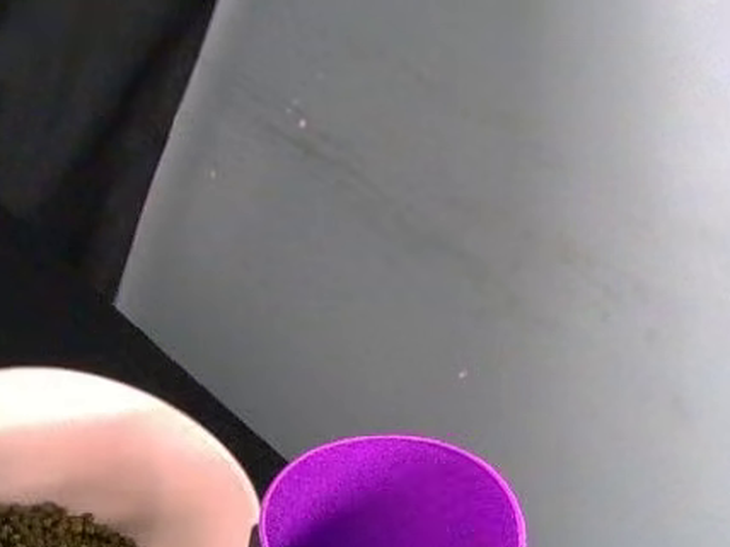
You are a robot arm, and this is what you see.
Input: Which one is deeper in the image, the surface at (592, 176) or the bowl at pixel (67, 530)?
Output: surface at (592, 176)
Input: Which one is deeper in the image, the surface at (324, 346) or the surface at (546, 314)?
Output: surface at (324, 346)
Input: Which one is deeper in the image, the surface at (168, 346) or the surface at (468, 118)?
Output: surface at (168, 346)
Input: Looking at this photo, what's the depth of the surface at (103, 38), in centimeters?
Output: 79.8
